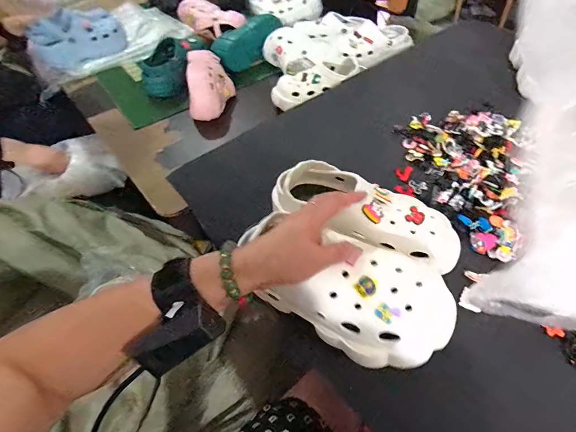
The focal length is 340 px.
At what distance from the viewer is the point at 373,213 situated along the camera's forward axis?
42.2 centimetres

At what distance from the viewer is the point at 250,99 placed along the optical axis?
93.6 centimetres

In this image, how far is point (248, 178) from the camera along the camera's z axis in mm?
810

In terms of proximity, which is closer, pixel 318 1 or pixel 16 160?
pixel 16 160

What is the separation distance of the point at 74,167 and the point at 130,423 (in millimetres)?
765

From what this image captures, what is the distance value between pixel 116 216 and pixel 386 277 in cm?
72.9

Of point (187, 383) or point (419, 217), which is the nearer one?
point (419, 217)

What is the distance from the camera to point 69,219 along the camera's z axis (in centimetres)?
81.6

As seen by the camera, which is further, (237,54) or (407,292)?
(237,54)

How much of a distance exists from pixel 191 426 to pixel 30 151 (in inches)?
33.27

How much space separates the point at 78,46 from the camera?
3.393 ft

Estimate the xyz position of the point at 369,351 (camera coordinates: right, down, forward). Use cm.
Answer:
(9.1, 14.6, 36.6)

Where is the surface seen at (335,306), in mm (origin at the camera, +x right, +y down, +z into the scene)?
(54, 97, 369)

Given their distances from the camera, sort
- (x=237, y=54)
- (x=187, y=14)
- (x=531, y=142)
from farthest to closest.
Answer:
1. (x=187, y=14)
2. (x=237, y=54)
3. (x=531, y=142)

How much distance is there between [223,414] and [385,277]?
450 millimetres

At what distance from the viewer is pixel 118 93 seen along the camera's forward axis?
101.9 cm

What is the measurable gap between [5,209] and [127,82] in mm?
453

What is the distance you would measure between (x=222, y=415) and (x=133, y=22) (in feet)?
3.884

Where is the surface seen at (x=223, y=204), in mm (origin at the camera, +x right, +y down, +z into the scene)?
(-142, -29, 809)

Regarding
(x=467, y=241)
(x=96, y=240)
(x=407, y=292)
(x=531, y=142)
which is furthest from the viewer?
(x=96, y=240)

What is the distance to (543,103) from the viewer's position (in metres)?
0.700

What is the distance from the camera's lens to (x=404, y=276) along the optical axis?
1.159ft

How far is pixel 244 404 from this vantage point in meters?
0.648
